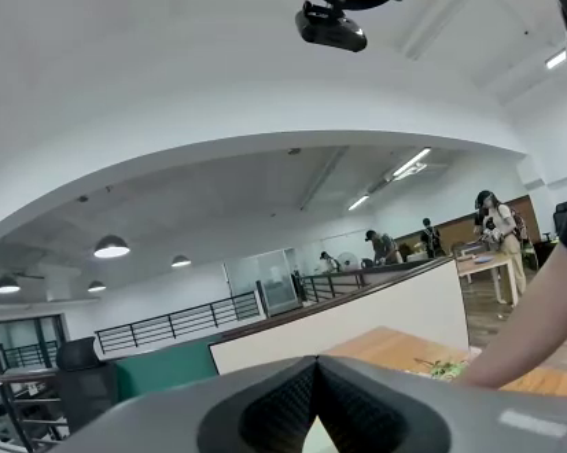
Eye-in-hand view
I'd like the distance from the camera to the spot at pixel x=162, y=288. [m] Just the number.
5.73
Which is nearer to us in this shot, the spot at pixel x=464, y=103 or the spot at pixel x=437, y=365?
spot at pixel x=437, y=365
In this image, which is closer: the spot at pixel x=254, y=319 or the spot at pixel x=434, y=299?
spot at pixel x=434, y=299
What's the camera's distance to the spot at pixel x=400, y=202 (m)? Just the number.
4.85
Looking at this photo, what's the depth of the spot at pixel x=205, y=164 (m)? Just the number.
3.52
